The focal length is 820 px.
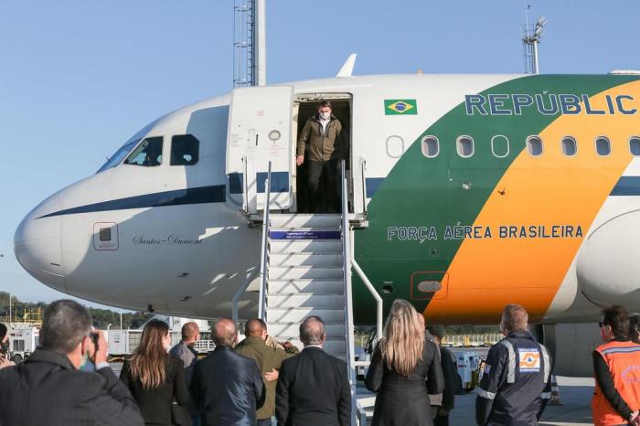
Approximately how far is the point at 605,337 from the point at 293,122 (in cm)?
715

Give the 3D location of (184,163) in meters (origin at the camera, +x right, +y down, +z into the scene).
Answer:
(-2.20, -0.81, 13.34)

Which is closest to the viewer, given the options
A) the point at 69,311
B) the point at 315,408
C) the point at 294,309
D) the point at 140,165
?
the point at 69,311

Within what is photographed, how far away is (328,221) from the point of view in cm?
1254

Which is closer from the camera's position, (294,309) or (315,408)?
(315,408)

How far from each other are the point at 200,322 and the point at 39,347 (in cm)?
5355

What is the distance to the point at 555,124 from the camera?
12969mm

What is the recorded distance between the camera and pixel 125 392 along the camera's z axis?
4.09 meters

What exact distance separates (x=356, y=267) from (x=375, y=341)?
9.18ft

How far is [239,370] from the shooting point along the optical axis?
23.9 ft

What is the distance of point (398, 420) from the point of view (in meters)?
6.82

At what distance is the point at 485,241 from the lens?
496 inches

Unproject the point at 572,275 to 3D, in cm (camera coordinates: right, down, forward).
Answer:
(393, 97, 1278)

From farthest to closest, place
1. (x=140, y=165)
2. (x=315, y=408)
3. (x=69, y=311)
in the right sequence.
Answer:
1. (x=140, y=165)
2. (x=315, y=408)
3. (x=69, y=311)

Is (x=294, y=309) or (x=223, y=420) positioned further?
(x=294, y=309)

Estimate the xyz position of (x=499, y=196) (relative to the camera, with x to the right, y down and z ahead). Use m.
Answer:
(2.76, -0.26, 12.63)

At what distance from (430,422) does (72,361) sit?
3707mm

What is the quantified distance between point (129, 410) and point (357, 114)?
377 inches

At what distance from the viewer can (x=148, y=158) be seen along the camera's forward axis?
44.6 feet

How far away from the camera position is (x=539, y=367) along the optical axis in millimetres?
7211

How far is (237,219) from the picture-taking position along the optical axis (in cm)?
1283

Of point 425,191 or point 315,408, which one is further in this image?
point 425,191

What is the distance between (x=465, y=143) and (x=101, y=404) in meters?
9.87
